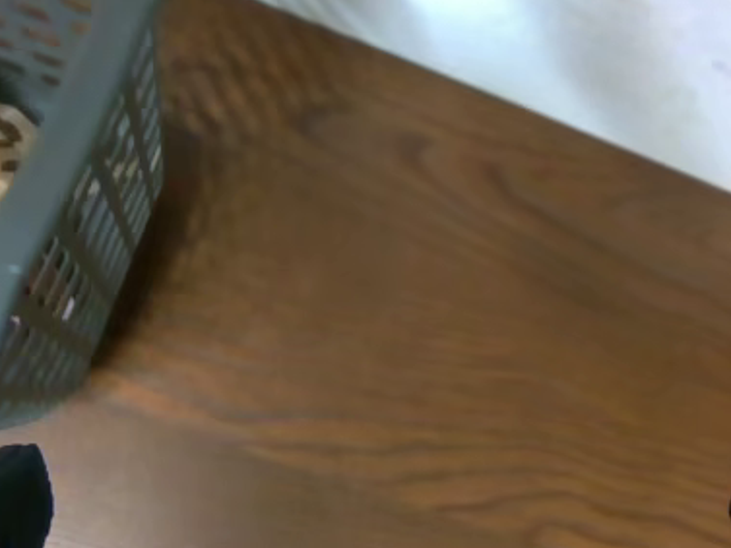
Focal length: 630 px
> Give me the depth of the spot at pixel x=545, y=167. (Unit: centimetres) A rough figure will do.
55
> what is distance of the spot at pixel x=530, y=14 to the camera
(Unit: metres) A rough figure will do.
0.46
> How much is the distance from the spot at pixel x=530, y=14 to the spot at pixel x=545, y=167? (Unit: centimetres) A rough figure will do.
14
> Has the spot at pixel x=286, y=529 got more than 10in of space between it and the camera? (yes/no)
yes
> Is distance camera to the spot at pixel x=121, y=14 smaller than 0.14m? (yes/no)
no
